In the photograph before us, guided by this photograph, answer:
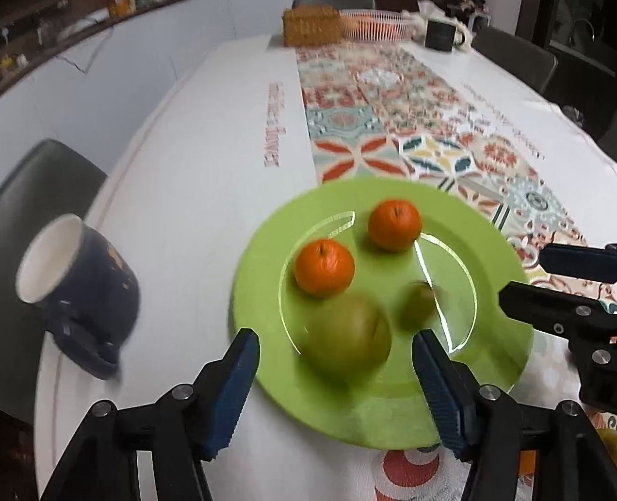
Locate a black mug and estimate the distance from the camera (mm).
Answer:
(441, 32), 616 mm

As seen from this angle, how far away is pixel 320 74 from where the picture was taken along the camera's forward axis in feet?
1.67

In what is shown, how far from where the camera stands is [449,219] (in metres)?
0.23

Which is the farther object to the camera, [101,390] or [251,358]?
[101,390]

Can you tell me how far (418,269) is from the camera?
8.61 inches

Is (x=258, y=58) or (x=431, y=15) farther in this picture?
(x=431, y=15)

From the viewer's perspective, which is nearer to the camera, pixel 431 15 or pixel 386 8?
pixel 431 15

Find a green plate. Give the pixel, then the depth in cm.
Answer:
[494,364], 15.5 cm

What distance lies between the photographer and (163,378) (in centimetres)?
18.5

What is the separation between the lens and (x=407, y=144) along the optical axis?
13.17 inches

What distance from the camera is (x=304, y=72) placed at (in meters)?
0.52

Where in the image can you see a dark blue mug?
(74,282)

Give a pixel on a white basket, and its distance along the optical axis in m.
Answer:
[377,24], 0.655 m

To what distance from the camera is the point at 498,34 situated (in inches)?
24.20

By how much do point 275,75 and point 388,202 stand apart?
0.46 m

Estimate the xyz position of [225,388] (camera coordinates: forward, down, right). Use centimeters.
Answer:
(8.3, 4.2, -2.6)

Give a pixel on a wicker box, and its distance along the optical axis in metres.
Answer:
(311, 25), 0.630 metres

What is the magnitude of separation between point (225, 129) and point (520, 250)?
0.40 metres

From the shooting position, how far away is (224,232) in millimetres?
265

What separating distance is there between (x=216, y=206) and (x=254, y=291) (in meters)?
0.12

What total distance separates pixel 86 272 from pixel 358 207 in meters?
0.22

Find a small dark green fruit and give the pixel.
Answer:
(416, 305)

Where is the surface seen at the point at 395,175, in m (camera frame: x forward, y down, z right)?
(0.298, -0.080, 0.090)
